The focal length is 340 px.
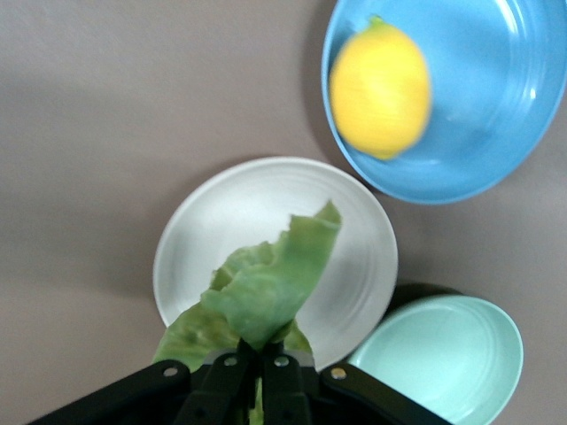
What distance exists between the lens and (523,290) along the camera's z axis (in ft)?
1.16

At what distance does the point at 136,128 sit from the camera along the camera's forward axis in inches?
9.77

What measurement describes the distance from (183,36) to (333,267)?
21.0cm

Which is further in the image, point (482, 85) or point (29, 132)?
point (482, 85)

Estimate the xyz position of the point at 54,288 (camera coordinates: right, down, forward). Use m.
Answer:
(-0.185, 0.058, 0.272)

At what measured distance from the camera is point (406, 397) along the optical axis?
0.10m

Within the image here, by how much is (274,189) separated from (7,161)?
0.623 feet

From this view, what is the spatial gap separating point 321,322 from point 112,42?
271 millimetres

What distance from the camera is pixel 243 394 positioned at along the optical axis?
11.1cm

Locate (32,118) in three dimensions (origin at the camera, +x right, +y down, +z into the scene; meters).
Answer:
(-0.175, -0.068, 0.235)

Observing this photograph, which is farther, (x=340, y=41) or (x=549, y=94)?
(x=549, y=94)

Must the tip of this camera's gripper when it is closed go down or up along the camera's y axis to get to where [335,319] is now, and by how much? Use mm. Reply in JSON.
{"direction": "down", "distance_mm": 30}

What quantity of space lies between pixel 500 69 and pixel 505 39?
21 mm

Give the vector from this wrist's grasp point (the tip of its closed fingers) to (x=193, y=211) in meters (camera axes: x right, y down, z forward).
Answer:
(-0.058, -0.066, 0.089)

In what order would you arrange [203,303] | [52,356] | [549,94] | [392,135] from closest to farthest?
[203,303]
[392,135]
[549,94]
[52,356]

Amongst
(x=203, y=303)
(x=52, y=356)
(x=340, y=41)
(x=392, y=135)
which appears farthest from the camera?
(x=52, y=356)

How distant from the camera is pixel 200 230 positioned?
265 millimetres

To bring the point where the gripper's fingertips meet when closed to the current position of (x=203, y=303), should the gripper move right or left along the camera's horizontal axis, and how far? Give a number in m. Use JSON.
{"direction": "left", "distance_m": 0.021}

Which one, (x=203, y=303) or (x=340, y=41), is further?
(x=340, y=41)

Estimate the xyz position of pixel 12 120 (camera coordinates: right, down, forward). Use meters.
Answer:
(-0.188, -0.066, 0.234)

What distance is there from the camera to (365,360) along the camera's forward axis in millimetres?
332

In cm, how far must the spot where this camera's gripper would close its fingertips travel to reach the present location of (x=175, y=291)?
13.1

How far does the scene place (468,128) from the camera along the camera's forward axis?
0.28 meters

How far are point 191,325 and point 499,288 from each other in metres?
0.33

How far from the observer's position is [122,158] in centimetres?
25.2

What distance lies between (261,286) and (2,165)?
0.766 ft

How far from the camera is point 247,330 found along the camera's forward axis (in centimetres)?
12.4
